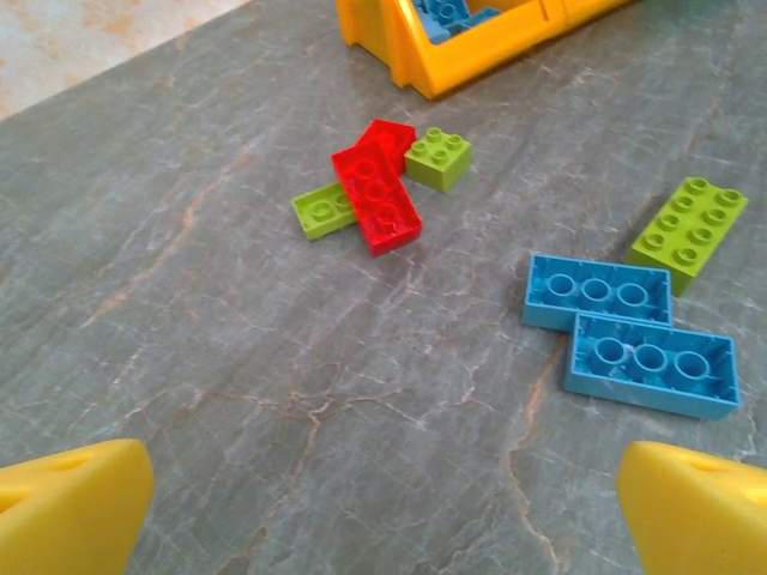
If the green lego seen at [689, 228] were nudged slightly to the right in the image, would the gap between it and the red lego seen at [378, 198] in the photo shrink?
No.
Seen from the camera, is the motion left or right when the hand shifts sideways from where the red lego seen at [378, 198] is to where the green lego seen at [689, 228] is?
Right.
